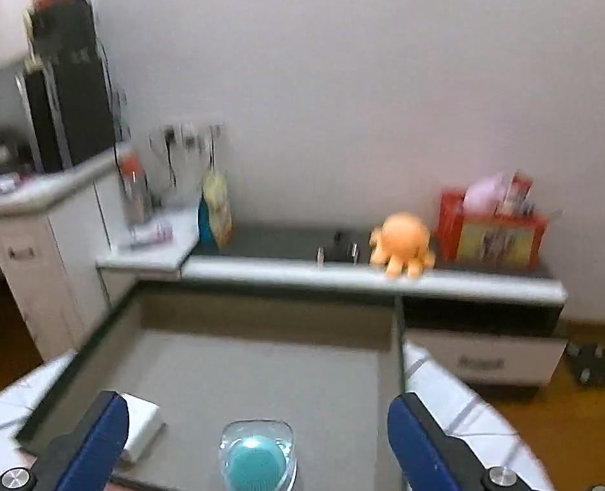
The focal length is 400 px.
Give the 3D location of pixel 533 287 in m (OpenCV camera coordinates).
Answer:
(0.687, 0.102, 1.025)

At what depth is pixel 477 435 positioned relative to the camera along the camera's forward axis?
279mm

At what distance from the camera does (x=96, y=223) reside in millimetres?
1135

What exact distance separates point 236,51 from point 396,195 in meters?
0.705

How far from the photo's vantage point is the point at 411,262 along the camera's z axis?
1091mm

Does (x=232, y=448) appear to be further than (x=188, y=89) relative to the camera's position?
No

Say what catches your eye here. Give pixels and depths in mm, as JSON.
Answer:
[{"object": "teal nubbed silicone brush", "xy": [258, 463], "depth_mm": 235}]

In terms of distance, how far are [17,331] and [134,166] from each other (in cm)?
101.6

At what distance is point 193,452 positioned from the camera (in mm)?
271

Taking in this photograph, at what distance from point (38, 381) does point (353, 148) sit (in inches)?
44.49

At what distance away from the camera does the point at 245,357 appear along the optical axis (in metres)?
0.372

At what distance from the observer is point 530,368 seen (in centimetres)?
107.1

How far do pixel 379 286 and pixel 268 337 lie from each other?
68.0 cm

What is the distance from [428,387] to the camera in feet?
1.091

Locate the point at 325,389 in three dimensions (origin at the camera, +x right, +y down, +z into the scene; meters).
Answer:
(0.022, 0.126, 0.335)

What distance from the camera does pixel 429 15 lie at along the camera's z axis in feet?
3.403

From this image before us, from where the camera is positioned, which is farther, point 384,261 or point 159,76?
point 159,76

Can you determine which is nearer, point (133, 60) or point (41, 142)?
point (41, 142)
